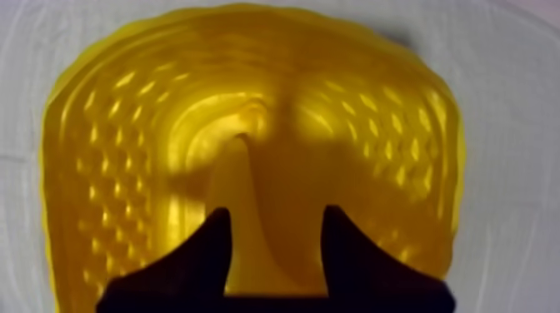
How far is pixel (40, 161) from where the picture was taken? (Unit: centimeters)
about 19.7 centimeters

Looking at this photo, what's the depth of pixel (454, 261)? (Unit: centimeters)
about 23.9 centimeters

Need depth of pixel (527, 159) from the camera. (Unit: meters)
about 0.241 meters

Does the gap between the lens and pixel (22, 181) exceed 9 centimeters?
yes

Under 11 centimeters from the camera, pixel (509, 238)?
no

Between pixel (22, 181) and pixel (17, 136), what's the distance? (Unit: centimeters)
about 3.6 centimeters

